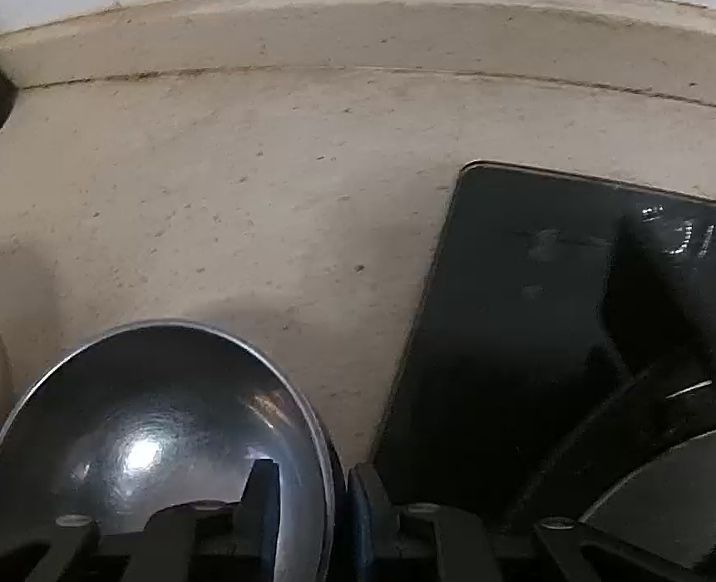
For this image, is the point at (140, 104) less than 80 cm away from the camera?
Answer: Yes.
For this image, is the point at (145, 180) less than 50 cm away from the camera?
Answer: Yes.
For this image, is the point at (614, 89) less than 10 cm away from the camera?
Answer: No.
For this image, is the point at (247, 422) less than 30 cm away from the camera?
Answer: Yes.
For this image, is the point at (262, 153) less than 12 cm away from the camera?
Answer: No.
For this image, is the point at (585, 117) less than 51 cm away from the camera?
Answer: Yes.
